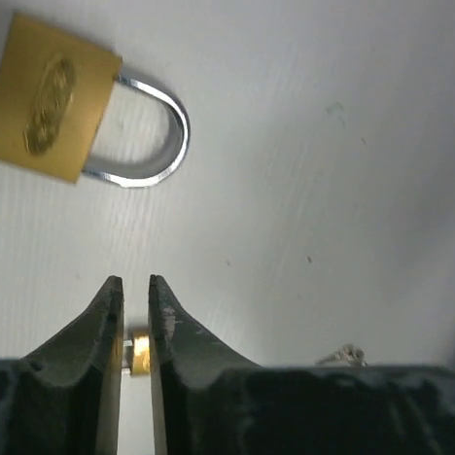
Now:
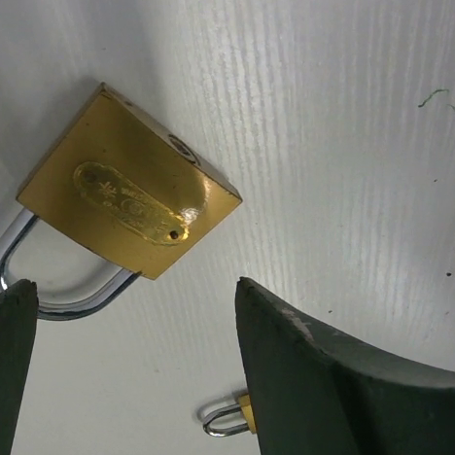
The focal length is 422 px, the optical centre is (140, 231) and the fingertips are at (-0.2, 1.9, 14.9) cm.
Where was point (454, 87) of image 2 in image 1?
[347, 107]
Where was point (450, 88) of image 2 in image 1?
[344, 107]
